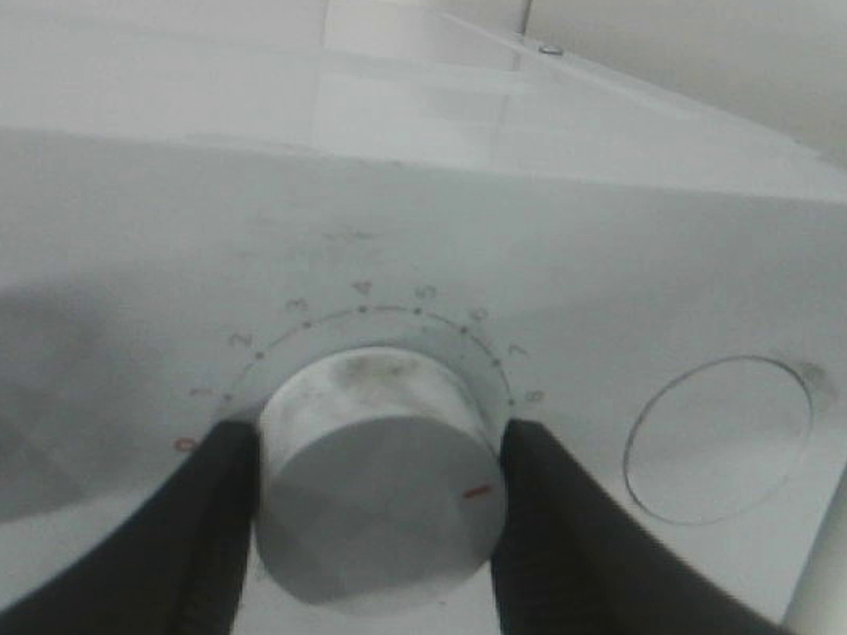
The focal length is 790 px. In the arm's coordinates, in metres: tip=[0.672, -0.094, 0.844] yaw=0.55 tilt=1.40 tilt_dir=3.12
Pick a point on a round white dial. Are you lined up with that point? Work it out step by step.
Round white dial: at (374, 493)
Spot straight below the gripper: (649, 484)
Gap right in the picture: about 0.016 m (measured in the arm's xy plane; from this camera angle, the point appears left of the landing spot)
Gap up in the picture: about 0.000 m
Picture right, in the arm's axes = (cos(yaw), sin(yaw)) = (cos(0.55), sin(0.55)) = (0.853, 0.523)
Picture up, in the arm's axes = (-sin(yaw), cos(yaw)) = (-0.523, 0.853)
Move = gap right * picture right + gap up * picture up = 0.016 * (0.853, 0.523) + 0.000 * (-0.523, 0.853) = (0.014, 0.008) m
Target = tip + move = (0.672, -0.094) + (0.014, 0.008) = (0.686, -0.086) m
Distance to move = sqrt(0.014^2 + 0.008^2) = 0.016 m
Lined up (within 0.02 m)? 0.016 < 0.02, so yes
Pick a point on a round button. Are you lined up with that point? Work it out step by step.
Round button: at (721, 439)
Spot straight below the gripper: (649, 484)
Gap right in the picture: about 0.002 m
Gap up in the picture: about 0.007 m
Picture right, in the arm's axes = (cos(yaw), sin(yaw)) = (cos(0.55), sin(0.55)) = (0.853, 0.523)
Picture up, in the arm's axes = (-sin(yaw), cos(yaw)) = (-0.523, 0.853)
Move = gap right * picture right + gap up * picture up = 0.002 * (0.853, 0.523) + 0.007 * (-0.523, 0.853) = (-0.002, 0.007) m
Target = tip + move = (0.672, -0.094) + (-0.002, 0.007) = (0.670, -0.087) m
Distance to move = sqrt((-0.002)^2 + 0.007^2) = 0.007 m
Lined up (within 0.02 m)? 0.007 < 0.02, so yes
